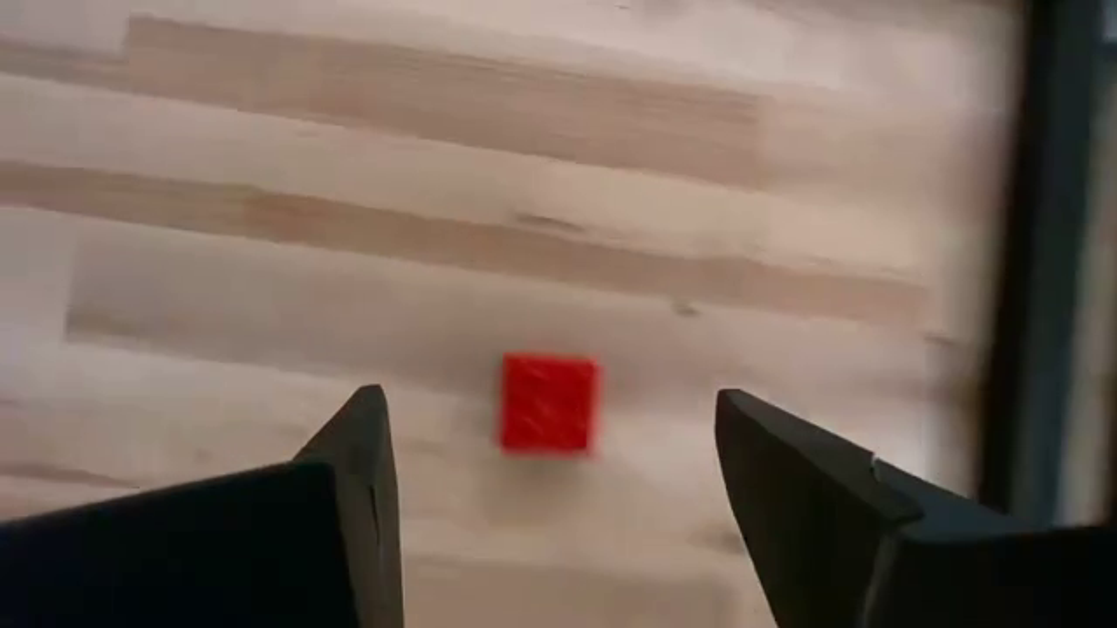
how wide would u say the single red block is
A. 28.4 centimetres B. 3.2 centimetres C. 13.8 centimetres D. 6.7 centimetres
B. 3.2 centimetres
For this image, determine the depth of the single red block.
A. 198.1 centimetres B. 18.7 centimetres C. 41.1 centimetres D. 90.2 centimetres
B. 18.7 centimetres
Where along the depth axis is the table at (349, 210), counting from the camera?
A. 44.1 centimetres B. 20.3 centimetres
B. 20.3 centimetres
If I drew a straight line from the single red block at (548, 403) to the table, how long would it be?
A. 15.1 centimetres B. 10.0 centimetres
B. 10.0 centimetres
